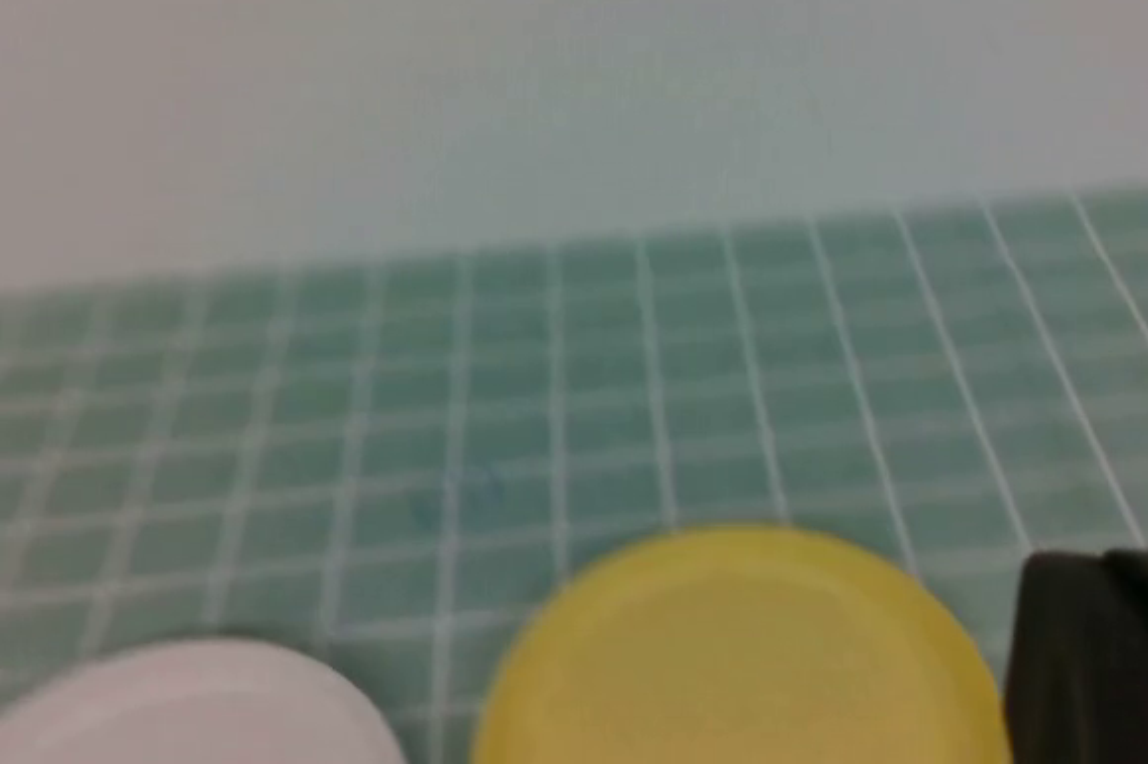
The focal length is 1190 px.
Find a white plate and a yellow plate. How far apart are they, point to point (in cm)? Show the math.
White plate: at (212, 699), depth: about 47.3 cm
Yellow plate: at (723, 644), depth: about 48.2 cm
Offset in the image plane: about 20.2 cm
Depth offset = 48.2 - 47.3 = 0.9 cm
Straight-line distance = sqrt(offset in the image plane^2 + depth offset^2) = sqrt(20.2^2 + 0.9^2) = 20.2 cm
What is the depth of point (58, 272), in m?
0.66
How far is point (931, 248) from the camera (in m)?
0.65
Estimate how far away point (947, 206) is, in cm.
66.6
